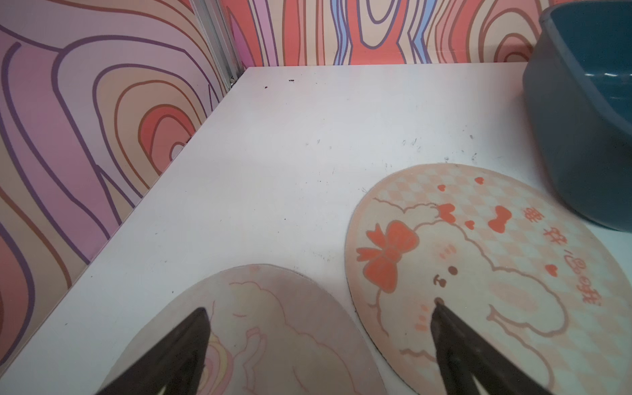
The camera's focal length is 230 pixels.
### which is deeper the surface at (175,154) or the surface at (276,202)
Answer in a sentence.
The farther one is the surface at (175,154).

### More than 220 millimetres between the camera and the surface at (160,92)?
Yes.

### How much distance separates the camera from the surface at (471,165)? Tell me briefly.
Estimated at 213 millimetres.

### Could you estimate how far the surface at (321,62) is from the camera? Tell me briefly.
398 millimetres, roughly.

